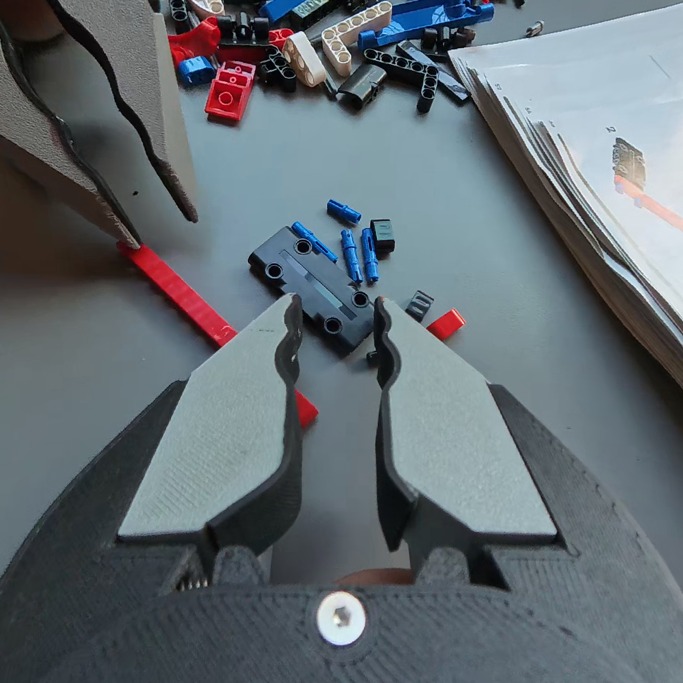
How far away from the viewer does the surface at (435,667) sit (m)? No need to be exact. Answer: I'd estimate 0.05 m.
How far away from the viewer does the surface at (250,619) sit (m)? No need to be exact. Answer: I'd estimate 0.05 m.
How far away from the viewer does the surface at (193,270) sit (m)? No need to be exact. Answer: I'd estimate 0.16 m.
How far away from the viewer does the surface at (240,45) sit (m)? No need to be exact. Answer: I'd estimate 0.19 m.
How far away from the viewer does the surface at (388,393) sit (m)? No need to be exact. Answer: I'd estimate 0.09 m.
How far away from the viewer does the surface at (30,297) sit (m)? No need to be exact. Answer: I'd estimate 0.15 m.
